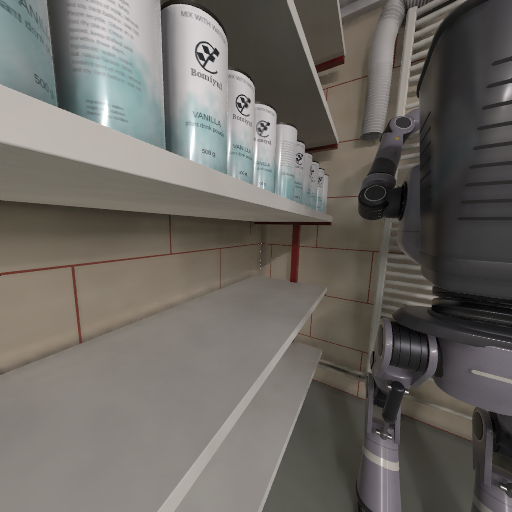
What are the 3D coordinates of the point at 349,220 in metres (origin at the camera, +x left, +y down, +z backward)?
(-0.546, -0.207, -1.154)

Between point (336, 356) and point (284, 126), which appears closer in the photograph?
point (284, 126)

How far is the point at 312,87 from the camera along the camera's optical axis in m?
0.630

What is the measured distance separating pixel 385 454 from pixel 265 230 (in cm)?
120.4

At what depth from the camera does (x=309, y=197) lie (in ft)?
2.479

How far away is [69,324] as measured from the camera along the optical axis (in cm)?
53.6

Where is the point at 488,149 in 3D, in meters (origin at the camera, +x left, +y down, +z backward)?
(-0.356, -0.163, -0.303)

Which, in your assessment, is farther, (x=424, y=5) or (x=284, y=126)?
(x=424, y=5)

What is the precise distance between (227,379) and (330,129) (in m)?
1.037

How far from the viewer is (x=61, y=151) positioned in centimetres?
13.2

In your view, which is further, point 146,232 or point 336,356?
point 336,356

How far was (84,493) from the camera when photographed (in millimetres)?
244

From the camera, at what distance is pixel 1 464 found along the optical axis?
27.1 centimetres

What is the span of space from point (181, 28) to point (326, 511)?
137.2cm

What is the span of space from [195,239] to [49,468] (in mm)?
729

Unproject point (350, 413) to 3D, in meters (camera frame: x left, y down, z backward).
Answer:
(-0.540, 0.900, -1.130)

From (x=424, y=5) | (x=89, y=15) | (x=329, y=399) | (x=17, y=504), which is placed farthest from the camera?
(x=329, y=399)

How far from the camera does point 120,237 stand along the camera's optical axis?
2.058 feet

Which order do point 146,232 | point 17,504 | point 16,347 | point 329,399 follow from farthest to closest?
1. point 329,399
2. point 146,232
3. point 16,347
4. point 17,504

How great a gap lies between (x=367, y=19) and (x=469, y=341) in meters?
1.518

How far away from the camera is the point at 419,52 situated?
0.856 meters

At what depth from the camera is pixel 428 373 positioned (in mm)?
491

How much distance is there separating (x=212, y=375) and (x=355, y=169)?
1.202 m
